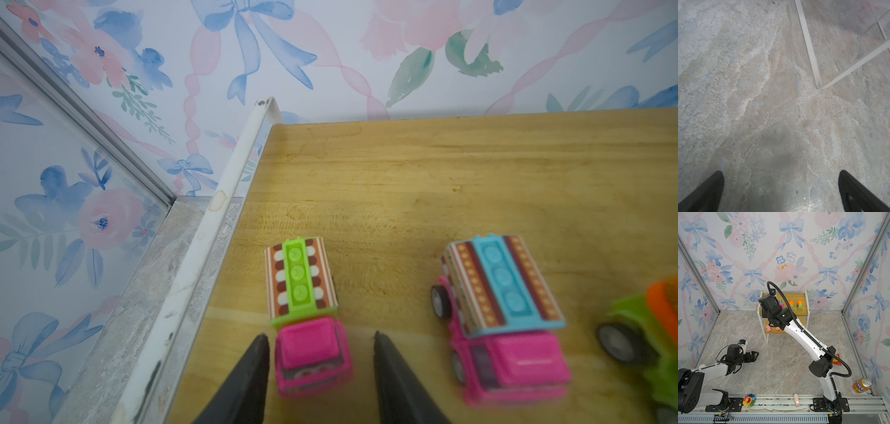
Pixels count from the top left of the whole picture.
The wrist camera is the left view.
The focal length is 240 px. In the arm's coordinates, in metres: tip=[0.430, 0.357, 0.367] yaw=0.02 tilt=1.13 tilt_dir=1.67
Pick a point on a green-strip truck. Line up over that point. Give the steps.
Green-strip truck: at (308, 344)
Where the gripper would land: (317, 347)
Error right in the picture: about 0.000 m
Error up in the picture: about -0.002 m
Picture right, in the arm's axes = (cos(yaw), sin(yaw)) = (cos(0.02), sin(0.02)) = (1.000, 0.020)
Picture up, in the arm's axes = (-sin(yaw), cos(yaw)) = (-0.020, 1.000)
Move = error right * picture right + error up * picture up = 0.000 * (1.000, 0.020) + (-0.002) * (-0.020, 1.000) = (0.000, -0.002) m
New position = tip + move = (0.430, 0.357) + (0.000, -0.002) = (0.430, 0.355) m
Length of the move = sqrt(0.000^2 + (-0.002)^2) = 0.002 m
Lined up to begin with (within 0.02 m)? 0.002 < 0.02, so yes
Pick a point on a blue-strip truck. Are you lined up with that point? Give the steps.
Blue-strip truck: at (513, 356)
Where the gripper would land: (317, 347)
Error right in the picture: about 0.061 m
Error up in the picture: about -0.007 m
Picture right, in the arm's axes = (cos(yaw), sin(yaw)) = (cos(0.02), sin(0.02)) = (1.000, 0.020)
Picture up, in the arm's axes = (-sin(yaw), cos(yaw)) = (-0.020, 1.000)
Move = error right * picture right + error up * picture up = 0.061 * (1.000, 0.020) + (-0.007) * (-0.020, 1.000) = (0.061, -0.006) m
New position = tip + move = (0.430, 0.357) + (0.061, -0.006) = (0.491, 0.351) m
Length of the move = sqrt(0.061^2 + (-0.006)^2) = 0.061 m
Lined up (within 0.02 m)? 0.061 >= 0.02, so no
